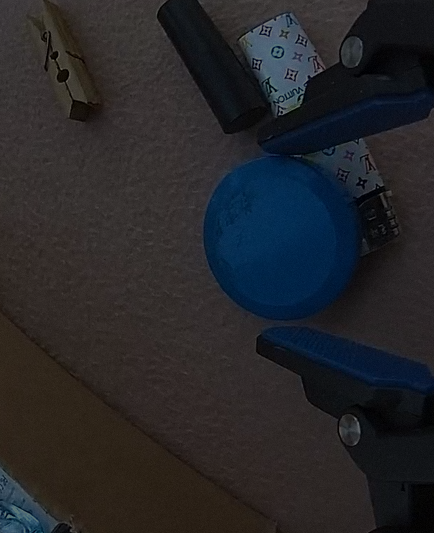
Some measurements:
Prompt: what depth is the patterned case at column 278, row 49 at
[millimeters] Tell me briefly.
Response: 127 mm or so.

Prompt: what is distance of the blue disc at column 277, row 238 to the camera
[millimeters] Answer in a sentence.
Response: I'd estimate 123 mm.

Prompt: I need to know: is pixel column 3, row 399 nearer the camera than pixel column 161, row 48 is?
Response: yes

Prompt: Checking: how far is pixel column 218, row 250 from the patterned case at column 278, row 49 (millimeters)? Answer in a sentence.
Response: The distance is about 67 mm.

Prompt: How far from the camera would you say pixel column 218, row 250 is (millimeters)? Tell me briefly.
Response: 130 mm, roughly.

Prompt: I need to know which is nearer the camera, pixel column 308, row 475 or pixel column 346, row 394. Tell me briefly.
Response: Closer: pixel column 346, row 394

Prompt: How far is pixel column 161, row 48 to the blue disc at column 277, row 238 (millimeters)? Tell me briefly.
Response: Just about 85 mm.

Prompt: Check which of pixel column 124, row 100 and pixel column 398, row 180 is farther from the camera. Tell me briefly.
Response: Looks like pixel column 124, row 100.

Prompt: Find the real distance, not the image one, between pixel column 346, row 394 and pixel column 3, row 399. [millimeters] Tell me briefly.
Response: Straight line: 104 mm.

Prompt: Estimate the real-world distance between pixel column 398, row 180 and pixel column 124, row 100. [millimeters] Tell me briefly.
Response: 102 mm or so.

